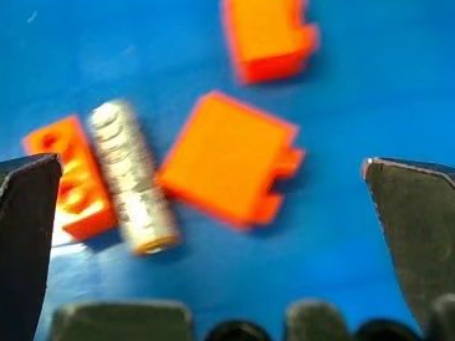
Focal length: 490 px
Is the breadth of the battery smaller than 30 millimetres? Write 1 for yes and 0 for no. 1
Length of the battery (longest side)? I make the battery about 51 millimetres.
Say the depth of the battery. The battery sits about 152 millimetres away.
